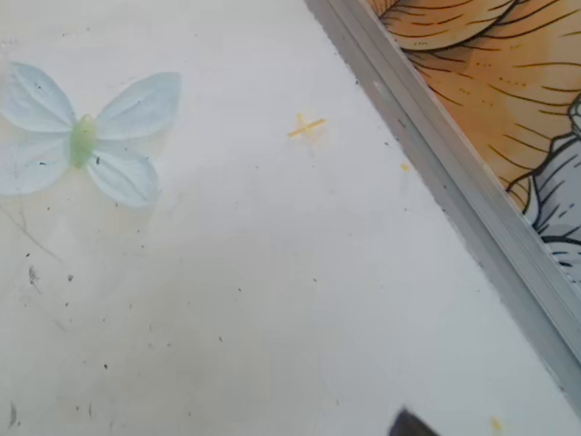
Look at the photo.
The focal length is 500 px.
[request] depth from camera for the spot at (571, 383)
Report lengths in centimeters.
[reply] 27.4 cm
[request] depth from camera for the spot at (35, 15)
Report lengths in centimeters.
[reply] 26.9 cm
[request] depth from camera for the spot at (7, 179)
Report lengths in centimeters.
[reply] 22.1 cm
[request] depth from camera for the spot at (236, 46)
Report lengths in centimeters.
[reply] 30.3 cm
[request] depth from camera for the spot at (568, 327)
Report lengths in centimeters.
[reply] 29.0 cm
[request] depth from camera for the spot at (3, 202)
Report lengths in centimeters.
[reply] 21.7 cm
